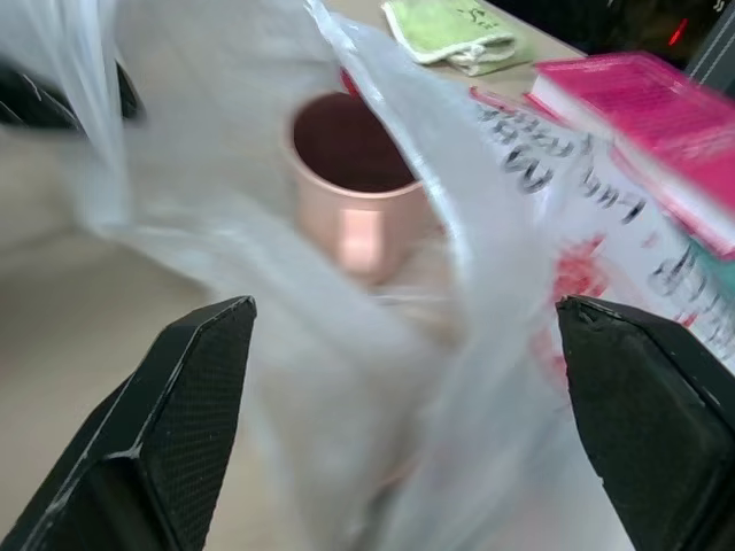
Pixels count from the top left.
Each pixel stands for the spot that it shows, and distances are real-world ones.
How far does the point at (621,464) sit from the point at (697,416)?
Answer:
0.8 inches
camera to the point at (547,106) distance pls
1. 15.7 inches
2. 7.2 inches
Answer:
1
Quick one: depth of the point at (697,416)?
1. 1.3 inches
2. 4.4 inches
3. 2.4 inches
Answer:
3
